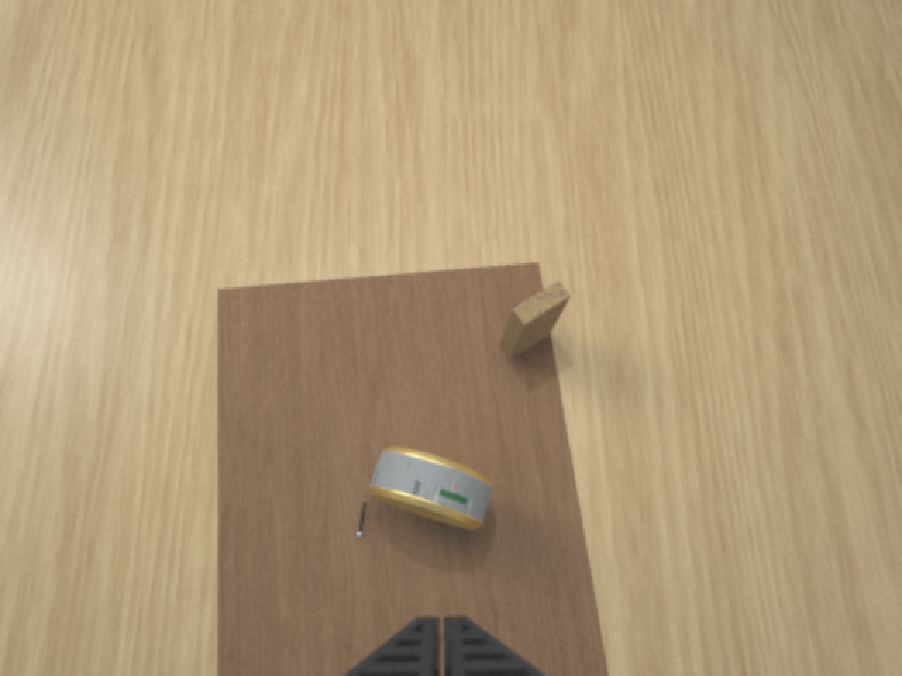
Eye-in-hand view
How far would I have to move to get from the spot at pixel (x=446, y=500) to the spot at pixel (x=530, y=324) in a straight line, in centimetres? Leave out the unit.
14.1
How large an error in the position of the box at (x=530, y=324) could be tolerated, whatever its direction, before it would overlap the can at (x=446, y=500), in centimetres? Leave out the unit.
10.8
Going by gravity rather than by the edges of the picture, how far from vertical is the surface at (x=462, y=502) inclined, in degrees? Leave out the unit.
56
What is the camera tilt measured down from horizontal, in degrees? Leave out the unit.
71
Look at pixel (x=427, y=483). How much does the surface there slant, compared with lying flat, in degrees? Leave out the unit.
3
